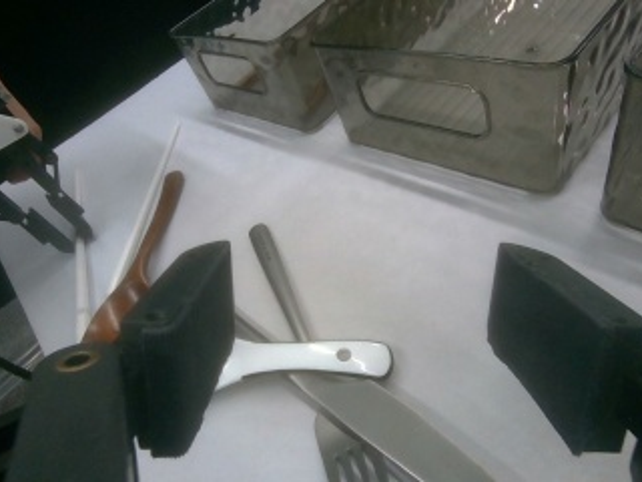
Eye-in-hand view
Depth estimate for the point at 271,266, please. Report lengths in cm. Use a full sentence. The point at 271,266 lies at roughly 25.8 centimetres from the camera.
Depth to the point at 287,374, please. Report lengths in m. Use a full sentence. From the viewpoint of this photo, the point at 287,374 is 0.200 metres away.
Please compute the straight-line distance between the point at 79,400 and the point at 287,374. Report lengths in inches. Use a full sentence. Measured point to point, the point at 79,400 and the point at 287,374 are 5.9 inches apart.
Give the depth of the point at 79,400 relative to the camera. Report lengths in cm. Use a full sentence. The distance between the lens and the point at 79,400 is 5.7 centimetres.
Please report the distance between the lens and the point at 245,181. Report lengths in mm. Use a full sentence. The point at 245,181 has a depth from the camera of 329 millimetres.
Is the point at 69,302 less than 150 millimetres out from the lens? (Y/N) N.
